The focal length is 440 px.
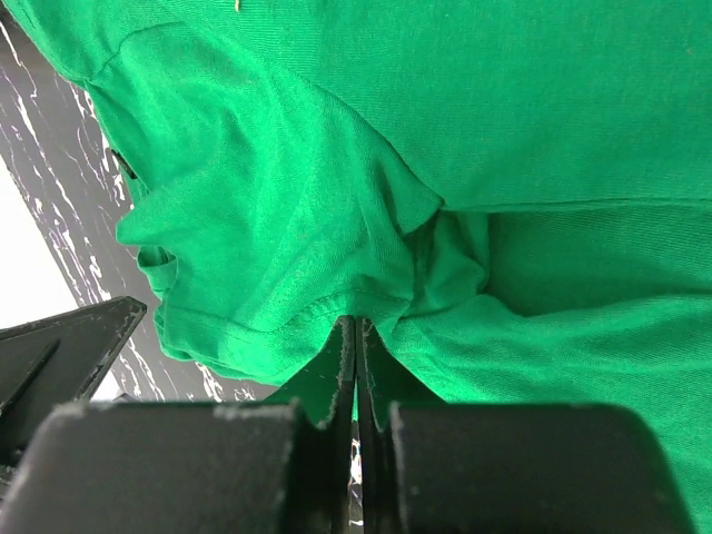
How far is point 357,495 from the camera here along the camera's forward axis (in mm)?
258

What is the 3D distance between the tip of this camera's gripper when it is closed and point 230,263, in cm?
9.0

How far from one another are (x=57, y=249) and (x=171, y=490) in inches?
19.02

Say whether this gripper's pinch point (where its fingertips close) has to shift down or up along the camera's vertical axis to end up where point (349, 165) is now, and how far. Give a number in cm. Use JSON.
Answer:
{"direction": "up", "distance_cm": 5.0}

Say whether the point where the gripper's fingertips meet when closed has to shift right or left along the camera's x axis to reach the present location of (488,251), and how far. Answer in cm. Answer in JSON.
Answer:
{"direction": "right", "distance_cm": 3.9}

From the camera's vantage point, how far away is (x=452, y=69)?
102mm

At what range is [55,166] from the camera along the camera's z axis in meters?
0.331

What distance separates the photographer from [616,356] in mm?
115

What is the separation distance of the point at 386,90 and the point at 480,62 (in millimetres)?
23

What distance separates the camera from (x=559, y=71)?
92 mm

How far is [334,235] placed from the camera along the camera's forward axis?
0.445 feet

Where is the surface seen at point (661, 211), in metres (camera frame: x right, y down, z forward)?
(0.070, -0.014, 0.100)

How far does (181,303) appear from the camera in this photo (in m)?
0.231

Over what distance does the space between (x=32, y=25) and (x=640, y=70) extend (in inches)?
9.42

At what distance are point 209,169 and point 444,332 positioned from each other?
0.378 feet

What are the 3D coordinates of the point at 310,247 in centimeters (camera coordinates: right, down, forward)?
(-1.6, -0.8, 14.2)

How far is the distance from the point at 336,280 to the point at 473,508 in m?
0.115

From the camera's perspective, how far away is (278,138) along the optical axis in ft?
0.501

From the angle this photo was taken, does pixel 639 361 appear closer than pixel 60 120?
Yes

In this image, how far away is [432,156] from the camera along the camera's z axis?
11.1 cm

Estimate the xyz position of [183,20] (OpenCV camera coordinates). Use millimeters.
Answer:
(-64, -90, 155)

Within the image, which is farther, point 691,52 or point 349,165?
point 349,165

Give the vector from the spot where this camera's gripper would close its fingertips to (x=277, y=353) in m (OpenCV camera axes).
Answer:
(-0.032, 0.013, 0.026)

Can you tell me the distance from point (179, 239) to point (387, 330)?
0.121 meters

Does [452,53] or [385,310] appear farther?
[385,310]

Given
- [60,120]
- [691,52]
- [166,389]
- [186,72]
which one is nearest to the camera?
[691,52]

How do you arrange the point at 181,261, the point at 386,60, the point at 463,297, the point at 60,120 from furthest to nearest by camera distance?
1. the point at 60,120
2. the point at 181,261
3. the point at 463,297
4. the point at 386,60
